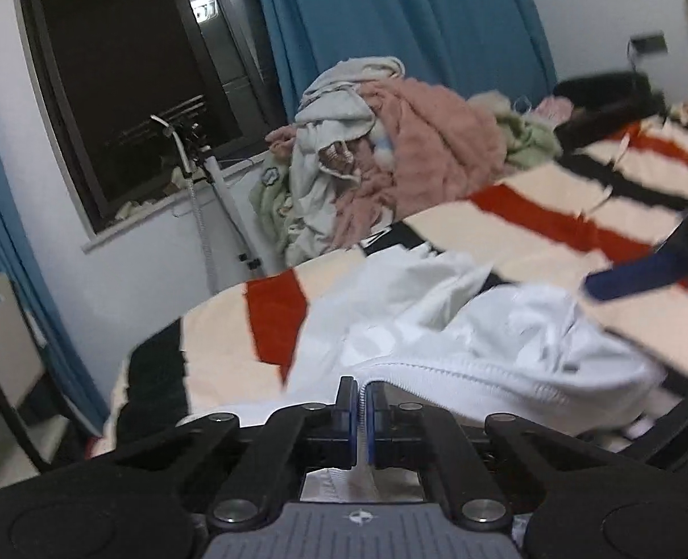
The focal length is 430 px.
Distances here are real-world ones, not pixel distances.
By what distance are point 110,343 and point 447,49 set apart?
1.978 m

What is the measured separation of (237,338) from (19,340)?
3.460 feet

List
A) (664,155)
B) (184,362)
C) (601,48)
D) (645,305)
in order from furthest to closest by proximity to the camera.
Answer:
1. (601,48)
2. (664,155)
3. (184,362)
4. (645,305)

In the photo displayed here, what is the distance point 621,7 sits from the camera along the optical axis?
4.116 ft

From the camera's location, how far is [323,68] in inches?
61.87

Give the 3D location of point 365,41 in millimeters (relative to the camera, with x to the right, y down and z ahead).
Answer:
(81, -1015, 1603)

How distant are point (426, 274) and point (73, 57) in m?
1.908

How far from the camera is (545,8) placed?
5.499 ft

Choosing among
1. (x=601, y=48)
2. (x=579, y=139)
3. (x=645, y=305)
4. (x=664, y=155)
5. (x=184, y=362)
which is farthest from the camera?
(x=601, y=48)

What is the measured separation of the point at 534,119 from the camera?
1.362 m

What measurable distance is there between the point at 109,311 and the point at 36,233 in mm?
486

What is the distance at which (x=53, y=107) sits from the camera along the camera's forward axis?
4.647ft

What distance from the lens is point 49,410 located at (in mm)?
1338

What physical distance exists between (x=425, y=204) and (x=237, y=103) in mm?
1060

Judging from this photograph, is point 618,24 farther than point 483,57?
No

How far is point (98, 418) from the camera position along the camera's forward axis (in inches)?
62.46

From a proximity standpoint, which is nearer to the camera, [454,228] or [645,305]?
[645,305]

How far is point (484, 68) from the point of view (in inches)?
68.63

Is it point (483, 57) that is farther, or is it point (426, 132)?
point (483, 57)

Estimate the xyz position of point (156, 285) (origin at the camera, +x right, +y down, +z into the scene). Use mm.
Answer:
(-783, 23, 1643)

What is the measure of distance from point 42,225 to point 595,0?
264.0cm

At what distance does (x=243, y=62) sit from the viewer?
1.661 meters

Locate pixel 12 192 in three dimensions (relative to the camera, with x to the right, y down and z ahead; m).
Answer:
(-1.433, -0.377, 1.384)
